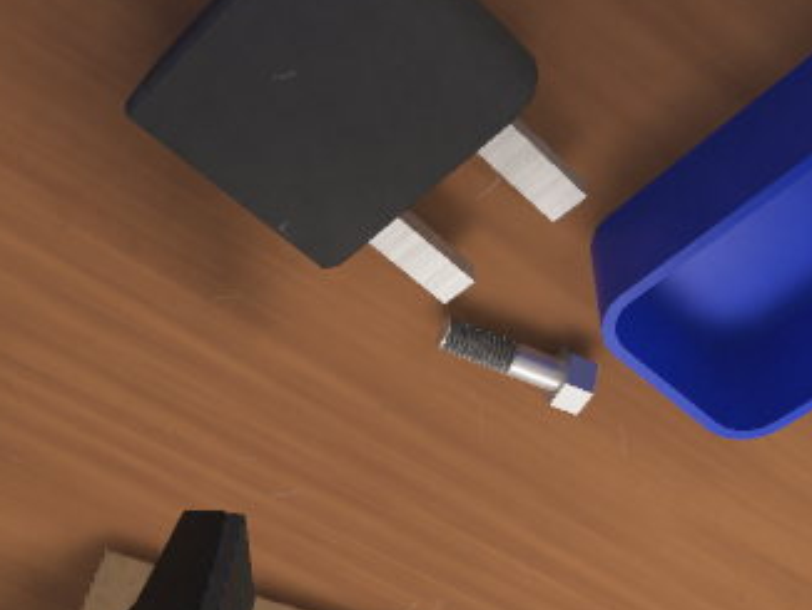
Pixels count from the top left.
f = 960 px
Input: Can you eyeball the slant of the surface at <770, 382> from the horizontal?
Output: 90 degrees
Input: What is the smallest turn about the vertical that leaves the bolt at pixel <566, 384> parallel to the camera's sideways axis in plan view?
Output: 24 degrees
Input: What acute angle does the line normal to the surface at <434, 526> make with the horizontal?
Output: 90 degrees
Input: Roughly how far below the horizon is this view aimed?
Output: 51 degrees
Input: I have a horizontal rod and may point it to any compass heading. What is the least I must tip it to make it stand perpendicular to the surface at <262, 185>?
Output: 88 degrees
